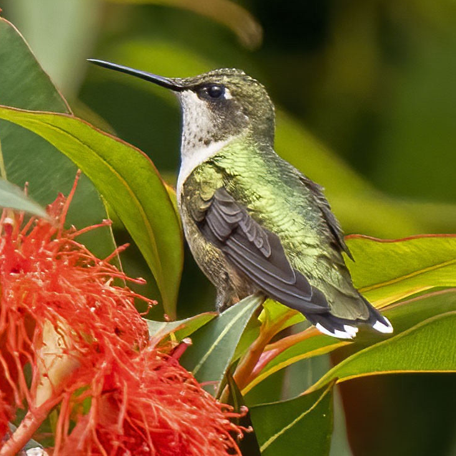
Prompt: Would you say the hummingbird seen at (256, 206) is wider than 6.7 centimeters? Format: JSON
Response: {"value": false}

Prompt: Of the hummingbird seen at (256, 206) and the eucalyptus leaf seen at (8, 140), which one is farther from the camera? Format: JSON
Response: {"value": "hummingbird"}

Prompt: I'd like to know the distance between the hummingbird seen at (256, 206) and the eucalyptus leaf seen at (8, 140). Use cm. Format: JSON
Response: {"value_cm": 6.9}

